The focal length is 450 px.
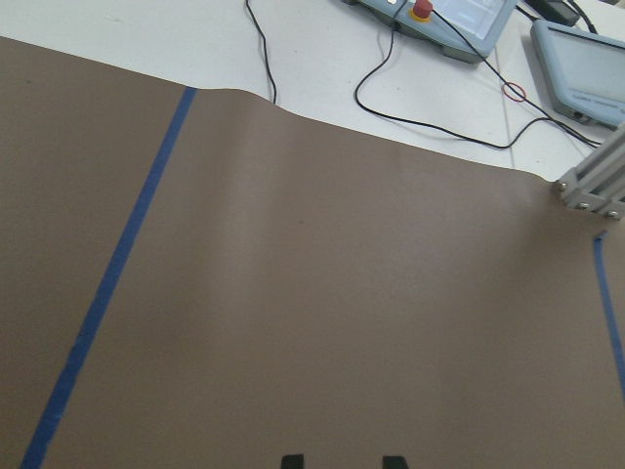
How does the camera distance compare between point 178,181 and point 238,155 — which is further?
point 238,155

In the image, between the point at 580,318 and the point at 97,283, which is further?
the point at 580,318

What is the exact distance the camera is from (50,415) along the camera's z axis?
0.26m

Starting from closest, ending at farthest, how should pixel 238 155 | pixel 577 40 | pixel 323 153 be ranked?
pixel 238 155, pixel 323 153, pixel 577 40

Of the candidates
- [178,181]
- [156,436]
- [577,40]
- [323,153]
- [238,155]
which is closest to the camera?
[156,436]

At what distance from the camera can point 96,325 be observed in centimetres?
29.1

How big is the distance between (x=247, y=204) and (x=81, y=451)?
0.20m

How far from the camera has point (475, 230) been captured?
16.67 inches

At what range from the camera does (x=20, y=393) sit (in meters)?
0.26

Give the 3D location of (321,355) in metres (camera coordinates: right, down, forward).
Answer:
(0.006, 0.084, 0.323)

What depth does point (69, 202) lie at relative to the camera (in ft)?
1.07

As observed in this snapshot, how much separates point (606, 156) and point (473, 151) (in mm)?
217

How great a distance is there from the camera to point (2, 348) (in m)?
0.27

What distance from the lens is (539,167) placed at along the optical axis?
2.116 ft

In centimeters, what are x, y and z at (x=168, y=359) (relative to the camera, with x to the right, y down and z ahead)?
(-9.3, 7.9, 29.3)

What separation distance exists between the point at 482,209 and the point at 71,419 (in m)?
0.38

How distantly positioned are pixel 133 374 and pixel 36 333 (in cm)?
6.4

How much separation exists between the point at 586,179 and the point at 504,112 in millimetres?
287

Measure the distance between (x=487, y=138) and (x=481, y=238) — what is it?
28.8 cm

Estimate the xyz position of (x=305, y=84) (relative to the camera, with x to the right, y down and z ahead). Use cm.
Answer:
(-1.0, -20.5, 61.0)

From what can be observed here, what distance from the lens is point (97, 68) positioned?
397 millimetres

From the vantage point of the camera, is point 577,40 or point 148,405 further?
point 577,40

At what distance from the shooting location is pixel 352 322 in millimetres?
342
